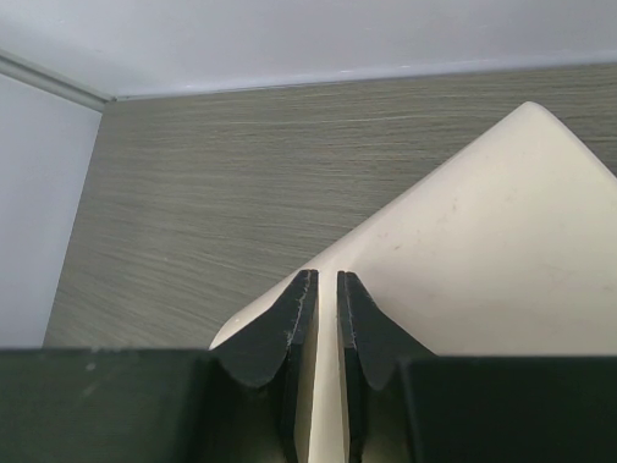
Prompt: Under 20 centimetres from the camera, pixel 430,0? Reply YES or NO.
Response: NO

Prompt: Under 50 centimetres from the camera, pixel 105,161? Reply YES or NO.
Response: NO

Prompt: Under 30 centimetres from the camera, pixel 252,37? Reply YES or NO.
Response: NO

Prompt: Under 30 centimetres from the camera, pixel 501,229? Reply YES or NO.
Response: YES

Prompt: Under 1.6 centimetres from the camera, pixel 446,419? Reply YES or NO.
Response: NO

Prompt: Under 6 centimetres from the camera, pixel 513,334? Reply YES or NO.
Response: NO

